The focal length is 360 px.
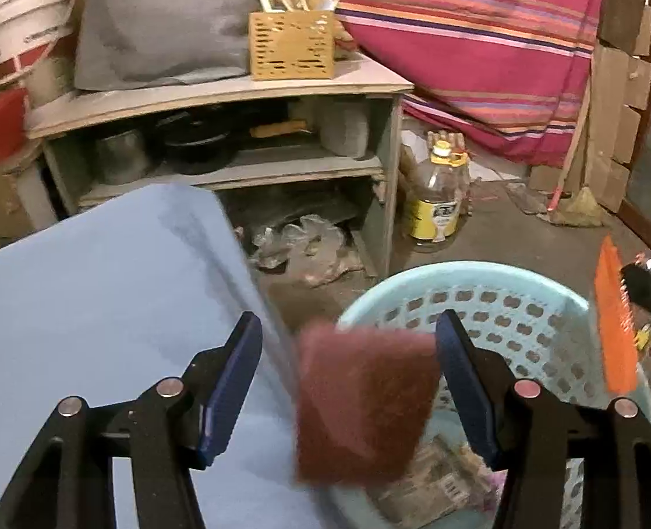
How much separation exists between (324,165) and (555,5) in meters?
1.021

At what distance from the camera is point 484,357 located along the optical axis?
3.39 inches

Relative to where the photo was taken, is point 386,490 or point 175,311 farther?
point 386,490

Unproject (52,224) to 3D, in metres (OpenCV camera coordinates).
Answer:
(-0.596, -0.068, 0.611)

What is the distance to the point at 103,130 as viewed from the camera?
670 mm

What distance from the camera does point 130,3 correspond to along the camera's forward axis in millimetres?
491

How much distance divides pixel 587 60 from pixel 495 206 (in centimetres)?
75.3

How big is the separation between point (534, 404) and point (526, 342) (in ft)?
0.924

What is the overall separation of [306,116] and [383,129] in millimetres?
202

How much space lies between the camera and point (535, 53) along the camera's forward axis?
91.8cm

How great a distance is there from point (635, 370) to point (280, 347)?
0.255 meters

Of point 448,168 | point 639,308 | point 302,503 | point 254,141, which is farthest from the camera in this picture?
point 448,168

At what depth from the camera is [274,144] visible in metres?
0.805

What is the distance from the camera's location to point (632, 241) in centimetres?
110.0

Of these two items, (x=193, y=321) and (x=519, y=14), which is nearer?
(x=193, y=321)

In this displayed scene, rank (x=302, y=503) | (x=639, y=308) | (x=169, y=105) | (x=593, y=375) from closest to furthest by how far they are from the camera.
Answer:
1. (x=639, y=308)
2. (x=302, y=503)
3. (x=593, y=375)
4. (x=169, y=105)

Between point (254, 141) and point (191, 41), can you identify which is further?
point (254, 141)

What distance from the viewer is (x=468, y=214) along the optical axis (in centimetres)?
124.9

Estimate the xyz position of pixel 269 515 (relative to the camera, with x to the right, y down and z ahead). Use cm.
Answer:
(-3.3, 14.2, 16.4)

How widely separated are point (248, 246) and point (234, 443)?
75.8cm

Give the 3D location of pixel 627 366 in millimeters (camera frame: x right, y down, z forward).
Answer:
(146, 55, 125)

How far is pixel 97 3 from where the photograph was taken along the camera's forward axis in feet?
1.667

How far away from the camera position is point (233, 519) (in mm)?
161
